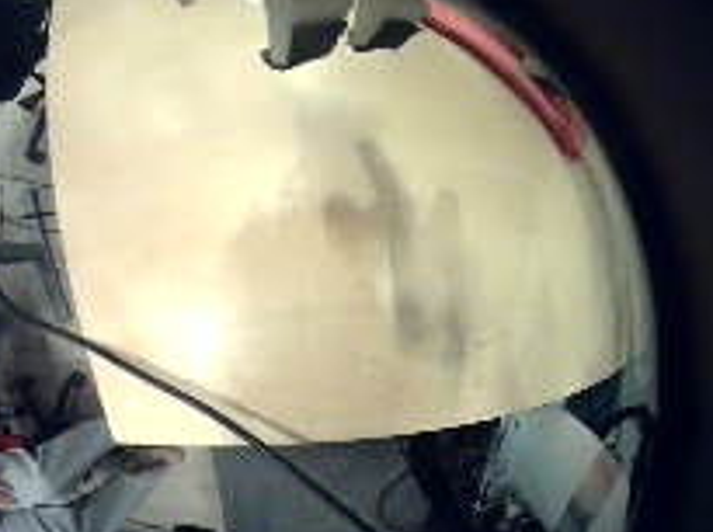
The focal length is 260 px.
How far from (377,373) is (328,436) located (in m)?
0.054

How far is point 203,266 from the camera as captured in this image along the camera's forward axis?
143 mm

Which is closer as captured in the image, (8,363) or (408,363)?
(408,363)

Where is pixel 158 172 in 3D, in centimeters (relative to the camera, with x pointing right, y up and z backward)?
(-11.2, 7.1, -14.0)

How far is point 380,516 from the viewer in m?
0.350

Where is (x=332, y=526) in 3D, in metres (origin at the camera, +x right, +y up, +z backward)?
(0.023, -0.419, -0.326)

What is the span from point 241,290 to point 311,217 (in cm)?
6.0

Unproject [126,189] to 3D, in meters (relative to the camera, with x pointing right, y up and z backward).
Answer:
(-0.134, 0.065, -0.133)

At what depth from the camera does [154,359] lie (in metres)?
0.128

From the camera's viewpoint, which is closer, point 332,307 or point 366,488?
point 332,307

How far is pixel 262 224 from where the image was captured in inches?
6.14

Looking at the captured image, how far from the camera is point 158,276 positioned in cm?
13.4

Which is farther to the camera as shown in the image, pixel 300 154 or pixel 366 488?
pixel 366 488

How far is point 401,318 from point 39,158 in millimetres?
1528

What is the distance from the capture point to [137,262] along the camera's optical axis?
130 millimetres

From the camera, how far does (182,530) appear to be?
63.9cm

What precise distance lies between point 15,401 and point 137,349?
5.425 ft

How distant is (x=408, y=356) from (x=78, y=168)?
265 mm

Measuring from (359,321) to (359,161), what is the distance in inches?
3.82

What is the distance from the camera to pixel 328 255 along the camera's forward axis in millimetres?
166

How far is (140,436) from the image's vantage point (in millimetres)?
116
